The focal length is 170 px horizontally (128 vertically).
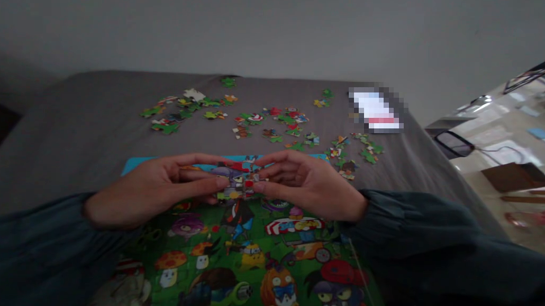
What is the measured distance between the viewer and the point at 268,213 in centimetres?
22.0

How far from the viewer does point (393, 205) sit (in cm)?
16.2

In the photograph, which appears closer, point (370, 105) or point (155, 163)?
point (155, 163)

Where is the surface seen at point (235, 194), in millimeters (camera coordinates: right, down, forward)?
(-42, 62, 189)

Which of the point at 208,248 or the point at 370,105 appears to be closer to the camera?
the point at 208,248

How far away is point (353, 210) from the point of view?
160 millimetres

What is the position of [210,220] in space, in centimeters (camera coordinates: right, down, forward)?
(-7.5, 11.0, 20.6)

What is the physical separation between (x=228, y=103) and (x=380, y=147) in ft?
1.033

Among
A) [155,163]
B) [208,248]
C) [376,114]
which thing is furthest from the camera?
[376,114]

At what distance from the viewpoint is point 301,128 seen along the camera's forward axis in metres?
0.322

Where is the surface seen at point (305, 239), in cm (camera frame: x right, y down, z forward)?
(4.2, 14.4, 20.8)

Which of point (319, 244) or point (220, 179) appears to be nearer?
point (220, 179)

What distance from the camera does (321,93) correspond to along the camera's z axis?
0.393m

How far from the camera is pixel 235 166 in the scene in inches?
7.51

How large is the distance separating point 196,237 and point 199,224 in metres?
0.019

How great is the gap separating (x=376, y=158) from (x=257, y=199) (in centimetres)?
23.7

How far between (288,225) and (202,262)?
10.6cm

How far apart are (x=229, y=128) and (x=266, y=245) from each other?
23.6 centimetres

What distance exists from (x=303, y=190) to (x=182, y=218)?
15.3 centimetres

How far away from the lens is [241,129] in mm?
299

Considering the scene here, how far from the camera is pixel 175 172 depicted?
178mm

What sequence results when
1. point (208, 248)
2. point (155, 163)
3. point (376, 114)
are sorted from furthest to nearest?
point (376, 114)
point (208, 248)
point (155, 163)

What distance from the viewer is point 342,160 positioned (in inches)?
11.56
